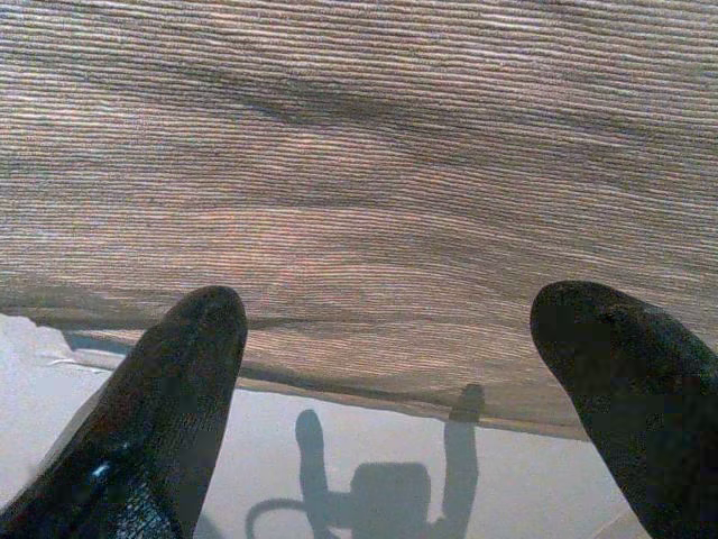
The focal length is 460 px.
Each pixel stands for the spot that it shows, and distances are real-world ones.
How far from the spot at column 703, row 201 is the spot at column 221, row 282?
Looks like 142 millimeters.

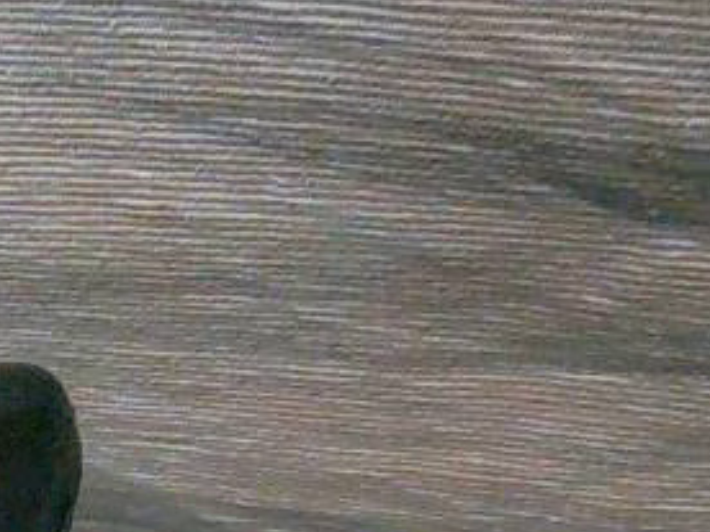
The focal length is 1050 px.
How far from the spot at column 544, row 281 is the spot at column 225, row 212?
Looks like 44 millimeters.

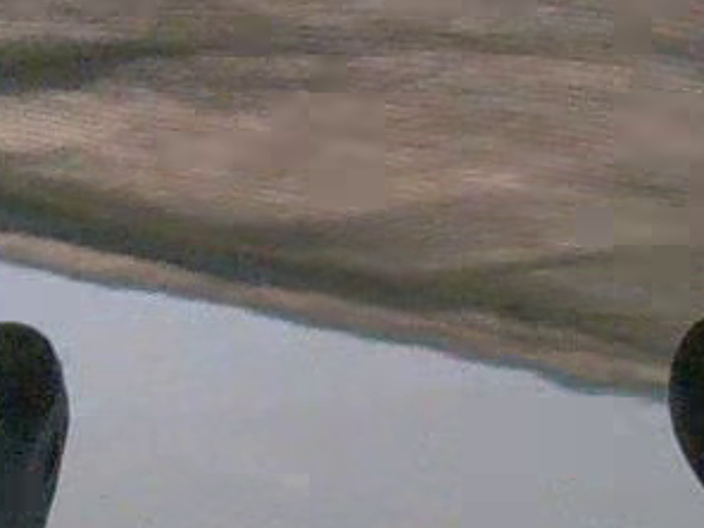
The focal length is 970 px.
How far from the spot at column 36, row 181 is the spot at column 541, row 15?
Looks like 102 millimeters.

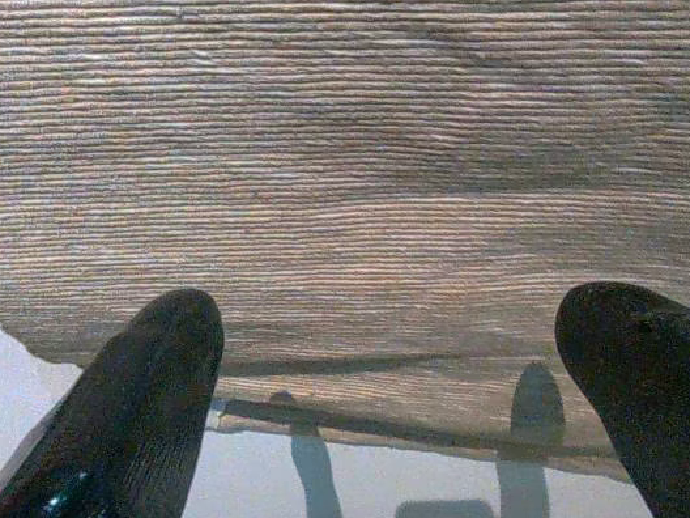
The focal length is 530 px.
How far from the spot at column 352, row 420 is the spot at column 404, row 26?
Looks like 120 millimeters.

